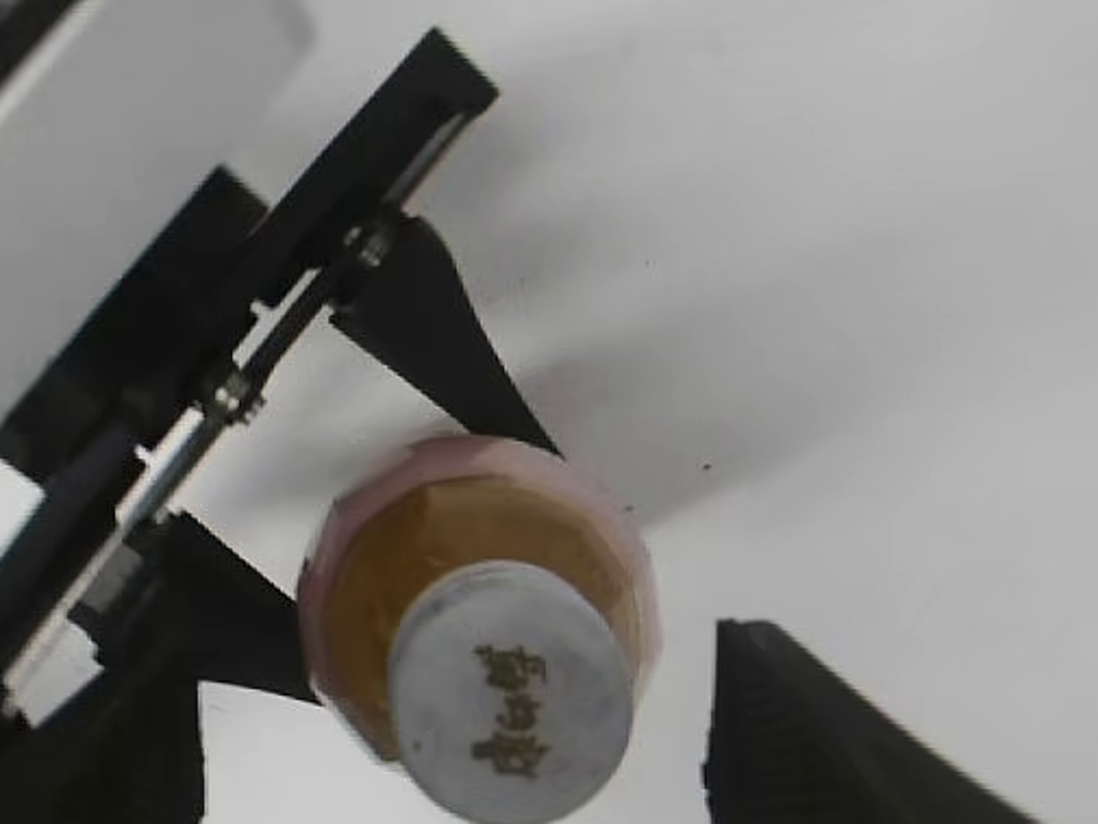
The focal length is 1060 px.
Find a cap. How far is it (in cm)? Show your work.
Position in the image: (509, 679)
Edge pixels: (390, 694), (631, 694)
Apparent size = 631 - 390 = 241 px
Actual size ~ 3.0 cm
Depth = focal length * actual size / apparent size = 1060 * 3.0 / 241 = 13.2 cm
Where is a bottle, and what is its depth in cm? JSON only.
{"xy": [477, 598], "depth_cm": 13.2}
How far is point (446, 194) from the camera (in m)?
0.337
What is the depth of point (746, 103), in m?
0.339
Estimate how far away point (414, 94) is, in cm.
20.9
